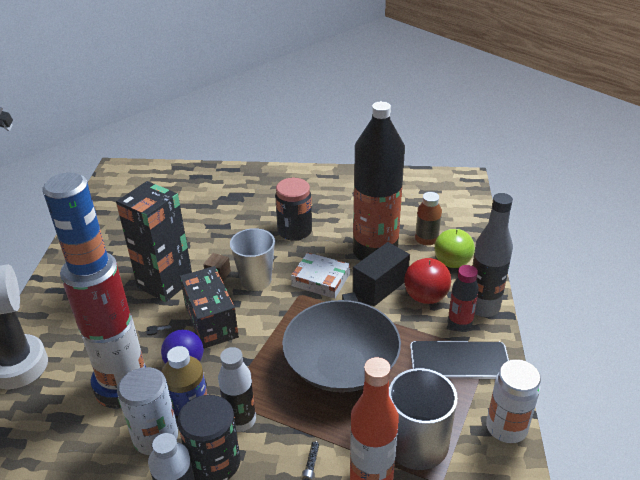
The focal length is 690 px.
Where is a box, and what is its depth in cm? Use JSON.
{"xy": [209, 307], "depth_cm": 112.0}
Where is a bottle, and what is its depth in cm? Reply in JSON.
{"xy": [183, 378], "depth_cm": 97.8}
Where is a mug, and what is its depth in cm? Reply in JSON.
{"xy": [423, 404], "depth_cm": 100.7}
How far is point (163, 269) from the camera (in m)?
1.195
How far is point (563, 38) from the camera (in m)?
3.695
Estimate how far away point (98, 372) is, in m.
1.016
